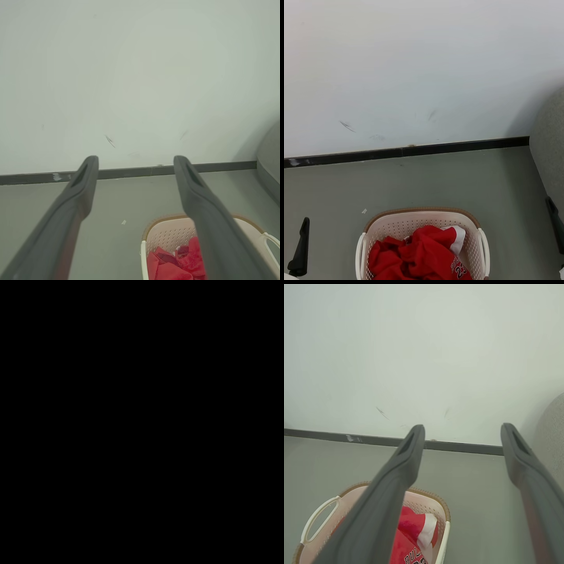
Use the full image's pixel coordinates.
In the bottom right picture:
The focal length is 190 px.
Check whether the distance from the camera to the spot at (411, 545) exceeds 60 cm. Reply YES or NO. NO
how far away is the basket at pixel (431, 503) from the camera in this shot 17.7 in
